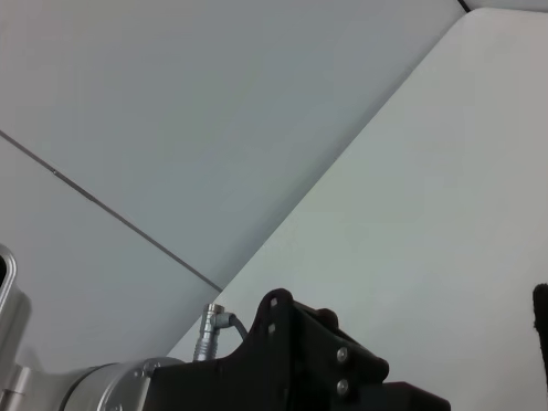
Query: From this vantage point, how far off is the spot at 243,180?
Result: 72.0 cm
Query: The spot at 412,379 to the spot at 369,69, how far?
Result: 38.3 cm
Query: the camera and the spot at 322,330 less than 9 cm apart? Reply YES or NO.
Result: NO
